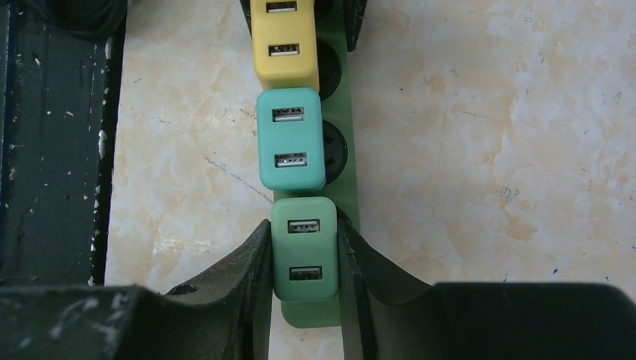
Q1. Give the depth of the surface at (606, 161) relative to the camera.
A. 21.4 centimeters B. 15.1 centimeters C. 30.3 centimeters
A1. A.

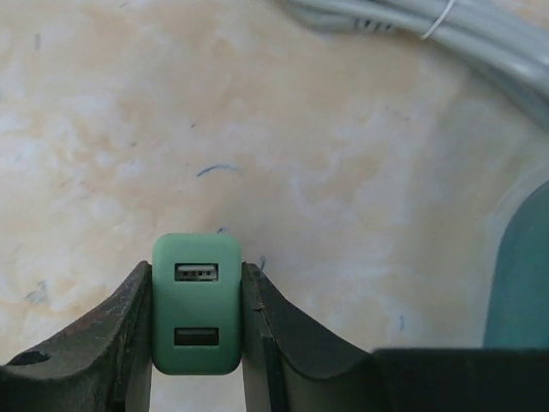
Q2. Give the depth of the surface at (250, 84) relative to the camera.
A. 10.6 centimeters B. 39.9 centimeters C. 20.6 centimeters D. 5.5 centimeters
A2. C.

